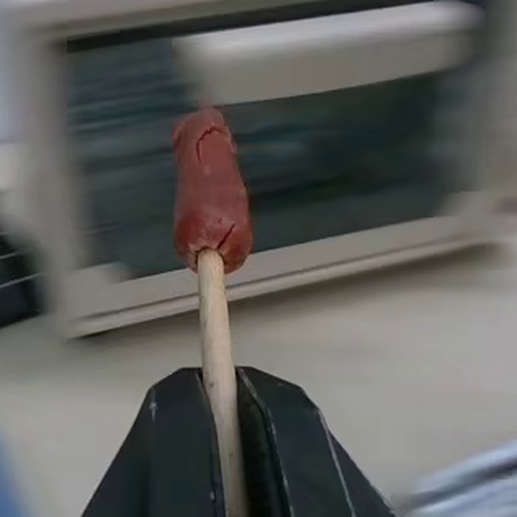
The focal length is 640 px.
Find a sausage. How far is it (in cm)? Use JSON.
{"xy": [213, 218], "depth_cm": 12.8}
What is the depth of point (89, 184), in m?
0.317
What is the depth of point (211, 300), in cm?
11.1
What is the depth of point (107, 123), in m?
0.301
